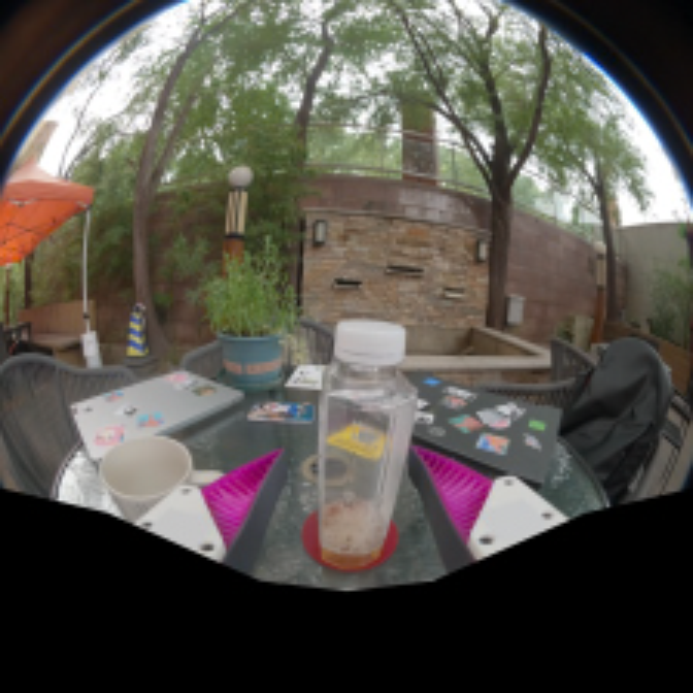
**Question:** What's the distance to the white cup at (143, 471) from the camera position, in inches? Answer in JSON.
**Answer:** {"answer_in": 6.6}

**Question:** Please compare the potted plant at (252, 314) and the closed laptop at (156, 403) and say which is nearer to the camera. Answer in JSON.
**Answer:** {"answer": "closed laptop"}

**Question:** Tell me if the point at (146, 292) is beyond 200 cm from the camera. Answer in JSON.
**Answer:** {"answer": true}

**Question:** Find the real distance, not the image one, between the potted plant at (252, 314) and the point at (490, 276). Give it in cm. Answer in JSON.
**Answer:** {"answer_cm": 369.0}

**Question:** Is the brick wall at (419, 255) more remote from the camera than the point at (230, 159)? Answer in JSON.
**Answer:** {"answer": true}

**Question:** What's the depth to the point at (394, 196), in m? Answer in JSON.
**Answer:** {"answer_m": 2.991}

